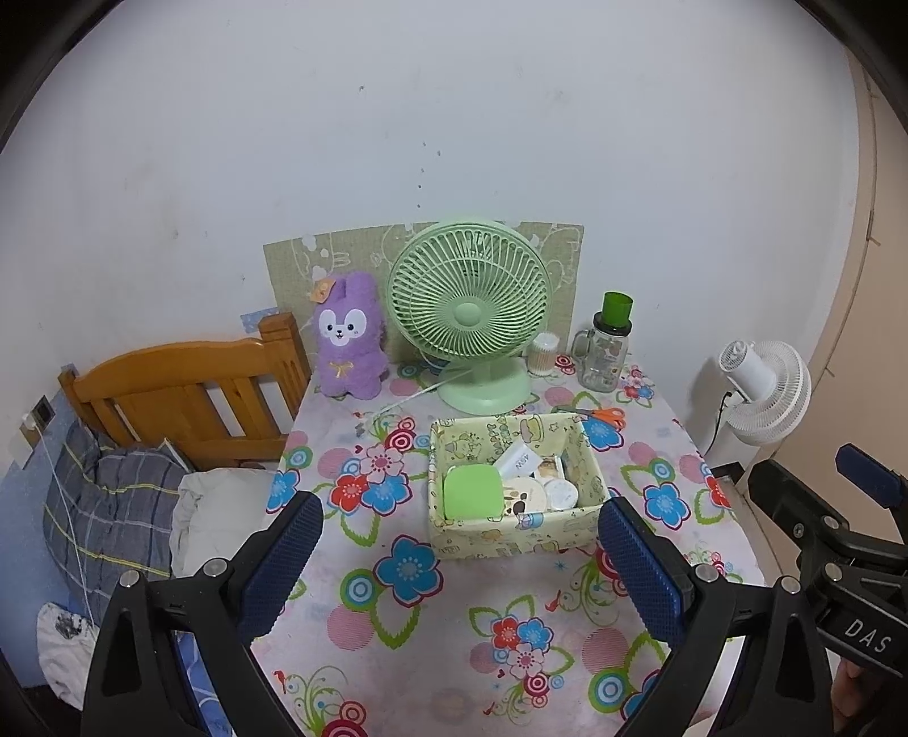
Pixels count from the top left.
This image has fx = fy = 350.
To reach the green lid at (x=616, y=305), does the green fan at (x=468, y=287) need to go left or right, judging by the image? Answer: right
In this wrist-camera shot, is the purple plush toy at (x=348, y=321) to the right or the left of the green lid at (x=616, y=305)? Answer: left
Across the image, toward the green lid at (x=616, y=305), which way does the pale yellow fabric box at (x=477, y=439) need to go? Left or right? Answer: right
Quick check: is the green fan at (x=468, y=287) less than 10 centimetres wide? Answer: no
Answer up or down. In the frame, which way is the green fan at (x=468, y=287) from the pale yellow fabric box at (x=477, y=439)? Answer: up
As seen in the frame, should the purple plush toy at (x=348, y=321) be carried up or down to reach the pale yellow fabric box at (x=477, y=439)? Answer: down
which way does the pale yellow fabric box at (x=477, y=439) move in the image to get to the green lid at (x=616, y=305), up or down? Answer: up
